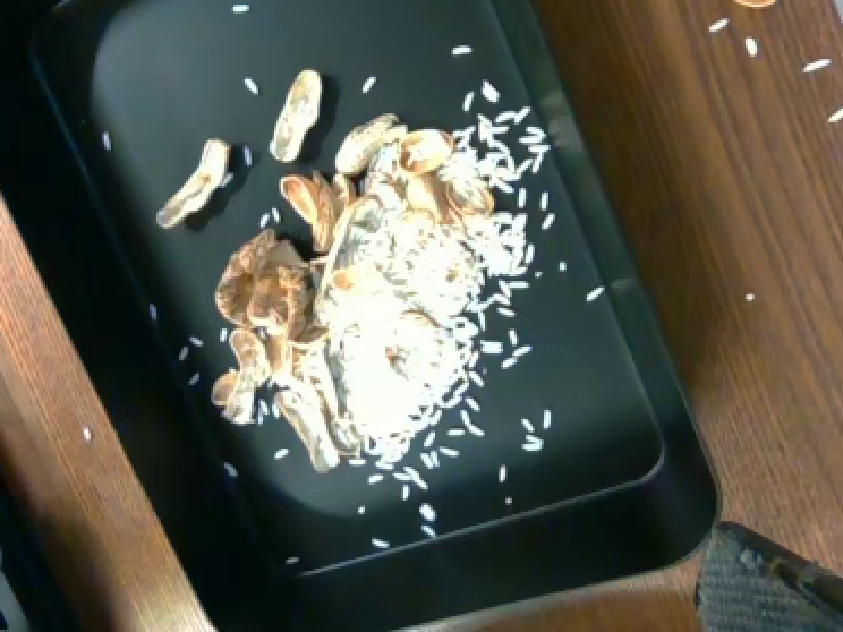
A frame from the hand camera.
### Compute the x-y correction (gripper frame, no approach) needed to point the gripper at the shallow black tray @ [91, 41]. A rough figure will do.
It's 10 cm left and 4 cm up in the gripper's frame.

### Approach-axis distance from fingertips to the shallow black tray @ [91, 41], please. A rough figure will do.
22 cm ahead.

